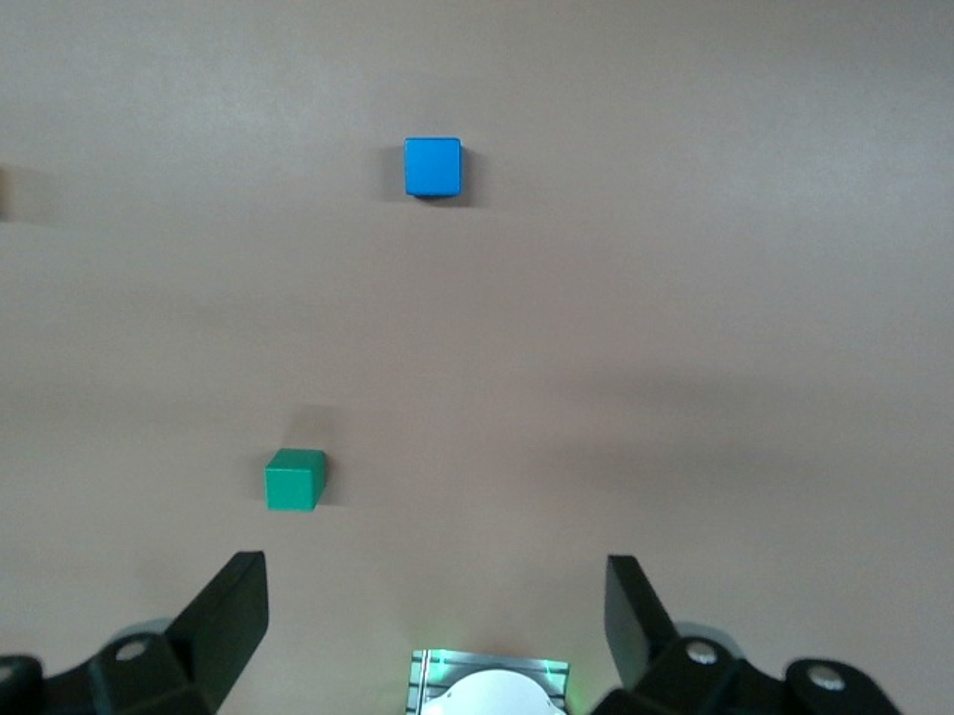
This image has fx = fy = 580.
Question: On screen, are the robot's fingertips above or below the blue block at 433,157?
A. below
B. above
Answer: A.

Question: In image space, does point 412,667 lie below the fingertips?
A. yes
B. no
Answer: A.

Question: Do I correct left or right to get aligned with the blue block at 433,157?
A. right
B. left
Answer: B.

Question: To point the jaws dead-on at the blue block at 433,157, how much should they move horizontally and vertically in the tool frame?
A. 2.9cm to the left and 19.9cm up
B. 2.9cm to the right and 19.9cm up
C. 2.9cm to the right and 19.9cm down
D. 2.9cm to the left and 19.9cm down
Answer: A.

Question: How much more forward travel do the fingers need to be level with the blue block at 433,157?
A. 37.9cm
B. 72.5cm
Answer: A.

